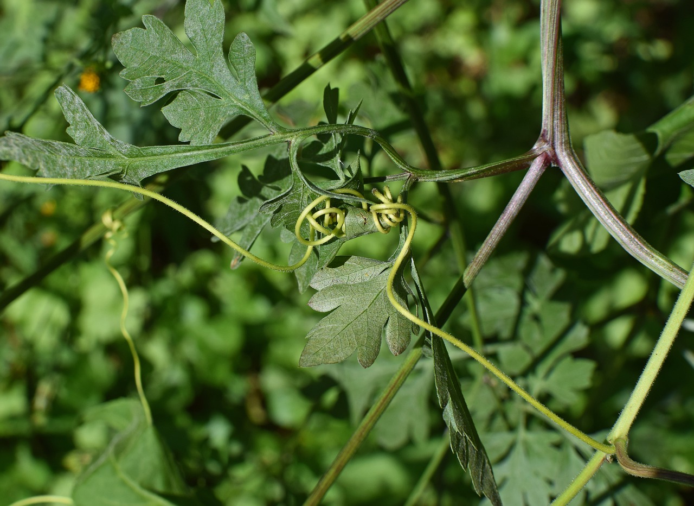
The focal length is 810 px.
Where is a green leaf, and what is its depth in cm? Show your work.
Pixel: (356, 314)
Opposite edges: (329, 362), (381, 262)
Apparent span = √((381 - 329)² + (362 - 262)²) = 113 px
Real span ≈ 2.1 cm
Depth = focal length × real span / apparent span = 810 × 2.1 / 113 = 15.1 cm
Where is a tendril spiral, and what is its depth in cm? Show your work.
Pixel: (337, 215)
Opposite edges: (294, 226), (401, 203)
Apparent span = √((401 - 294)² + (226 - 203)²) = 109 px
Real span ≈ 2.1 cm
Depth = focal length × real span / apparent span = 810 × 2.1 / 109 = 15.6 cm
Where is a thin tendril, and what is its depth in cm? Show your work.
Pixel: (464, 346)
Opposite edges: (373, 206), (606, 453)
Apparent span = √((606 - 373)² + (453 - 206)²) = 340 px
Real span ≈ 6.4 cm
Depth = focal length × real span / apparent span = 810 × 6.4 / 340 = 15.2 cm
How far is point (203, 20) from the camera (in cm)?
15.5
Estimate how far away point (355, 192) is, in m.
0.152
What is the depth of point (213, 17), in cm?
15.5
